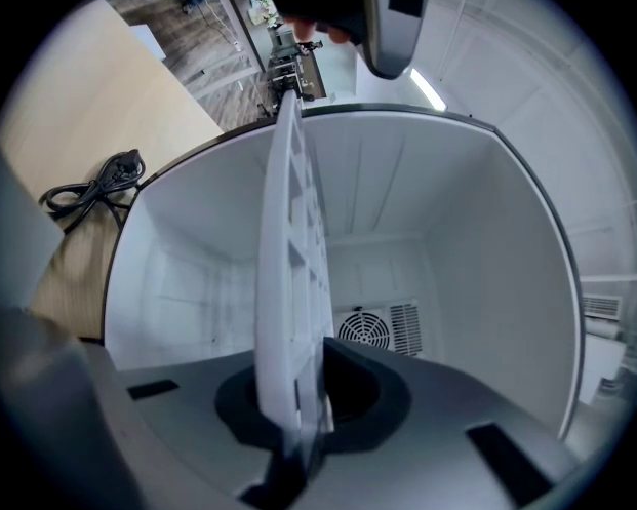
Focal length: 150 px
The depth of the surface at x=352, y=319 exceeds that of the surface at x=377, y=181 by 7 centimeters.
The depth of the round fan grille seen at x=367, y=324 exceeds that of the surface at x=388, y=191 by 5 centimeters.
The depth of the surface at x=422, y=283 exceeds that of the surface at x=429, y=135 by 14 centimeters.
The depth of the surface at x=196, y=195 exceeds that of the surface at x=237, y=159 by 2 centimeters.
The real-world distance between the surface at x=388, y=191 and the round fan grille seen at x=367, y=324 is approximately 19 centimeters.
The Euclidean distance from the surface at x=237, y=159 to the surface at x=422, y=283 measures 31 centimeters.
